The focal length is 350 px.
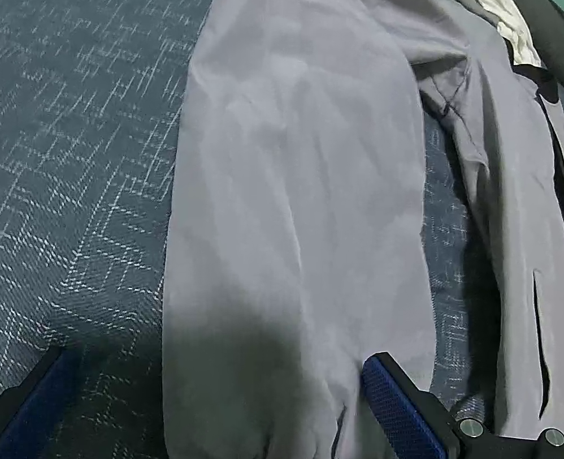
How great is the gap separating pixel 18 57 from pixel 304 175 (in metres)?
0.154

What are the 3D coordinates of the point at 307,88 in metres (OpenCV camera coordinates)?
(0.012, -0.059, 0.139)

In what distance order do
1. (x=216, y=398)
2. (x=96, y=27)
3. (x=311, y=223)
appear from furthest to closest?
1. (x=96, y=27)
2. (x=311, y=223)
3. (x=216, y=398)

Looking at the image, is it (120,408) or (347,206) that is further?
(347,206)

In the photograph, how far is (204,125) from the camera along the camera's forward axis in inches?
4.30

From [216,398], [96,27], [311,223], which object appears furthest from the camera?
[96,27]

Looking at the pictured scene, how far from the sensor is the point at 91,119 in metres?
0.126

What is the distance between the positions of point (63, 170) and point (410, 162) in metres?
0.151

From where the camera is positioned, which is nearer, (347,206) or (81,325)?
(81,325)

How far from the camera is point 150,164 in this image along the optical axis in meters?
0.130

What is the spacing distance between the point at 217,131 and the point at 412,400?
0.101 metres

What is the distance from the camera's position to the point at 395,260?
0.142 meters

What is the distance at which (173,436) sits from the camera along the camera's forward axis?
0.087 m

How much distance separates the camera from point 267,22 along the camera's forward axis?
136 mm

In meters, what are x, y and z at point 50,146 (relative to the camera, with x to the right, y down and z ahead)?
(-0.092, -0.035, 0.115)

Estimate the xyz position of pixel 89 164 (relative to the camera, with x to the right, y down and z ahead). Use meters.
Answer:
(-0.074, -0.027, 0.119)

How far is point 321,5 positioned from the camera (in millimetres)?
151

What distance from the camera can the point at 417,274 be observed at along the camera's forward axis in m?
0.146

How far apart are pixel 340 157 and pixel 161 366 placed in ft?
0.340

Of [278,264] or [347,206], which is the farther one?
[347,206]

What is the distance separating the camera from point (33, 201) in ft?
0.345

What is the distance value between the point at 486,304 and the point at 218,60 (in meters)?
0.204

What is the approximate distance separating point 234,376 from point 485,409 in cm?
16.1
